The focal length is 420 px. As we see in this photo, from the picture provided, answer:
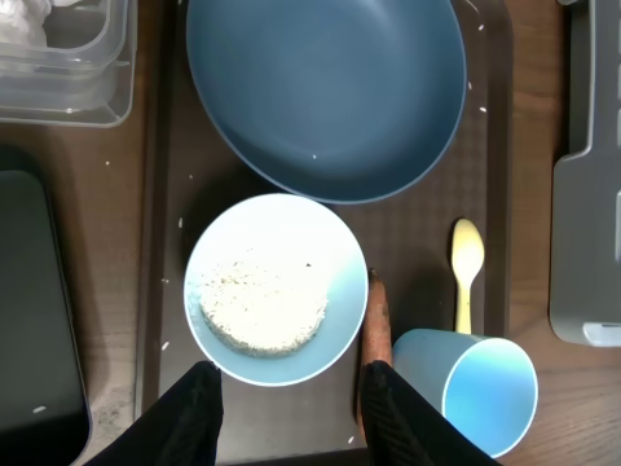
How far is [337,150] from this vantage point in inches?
12.64

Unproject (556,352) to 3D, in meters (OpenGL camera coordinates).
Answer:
(0.233, -0.113, -0.407)

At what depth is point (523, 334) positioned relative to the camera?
15.46 inches

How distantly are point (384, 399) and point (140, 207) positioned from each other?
241mm

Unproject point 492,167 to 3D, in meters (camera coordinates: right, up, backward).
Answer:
(0.161, 0.058, -0.382)

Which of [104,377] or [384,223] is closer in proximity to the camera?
[104,377]

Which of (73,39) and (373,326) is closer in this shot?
(73,39)

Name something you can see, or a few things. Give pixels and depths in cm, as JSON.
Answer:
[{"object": "bowl", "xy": [274, 291], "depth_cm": 29.8}]

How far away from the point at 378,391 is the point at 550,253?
1.270ft

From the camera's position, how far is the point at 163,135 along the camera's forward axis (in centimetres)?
28.1

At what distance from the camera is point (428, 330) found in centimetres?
33.1

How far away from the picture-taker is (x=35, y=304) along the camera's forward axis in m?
0.252

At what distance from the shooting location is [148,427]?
0.202 feet

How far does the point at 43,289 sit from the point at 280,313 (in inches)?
6.05

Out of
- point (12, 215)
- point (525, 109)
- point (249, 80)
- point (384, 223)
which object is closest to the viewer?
point (12, 215)

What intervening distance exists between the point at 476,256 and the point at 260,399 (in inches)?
8.38

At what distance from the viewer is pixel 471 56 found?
376 millimetres

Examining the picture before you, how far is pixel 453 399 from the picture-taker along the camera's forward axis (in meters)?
0.328
